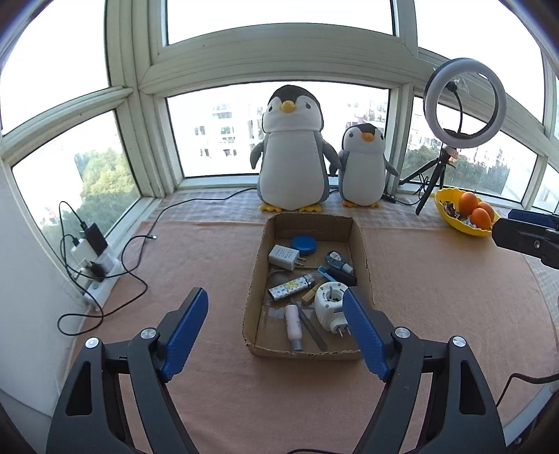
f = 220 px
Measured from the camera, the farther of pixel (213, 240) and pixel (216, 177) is pixel (216, 177).
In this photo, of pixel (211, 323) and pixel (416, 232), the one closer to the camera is pixel (211, 323).
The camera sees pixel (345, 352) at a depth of 212 millimeters.
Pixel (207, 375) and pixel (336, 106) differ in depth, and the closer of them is pixel (207, 375).
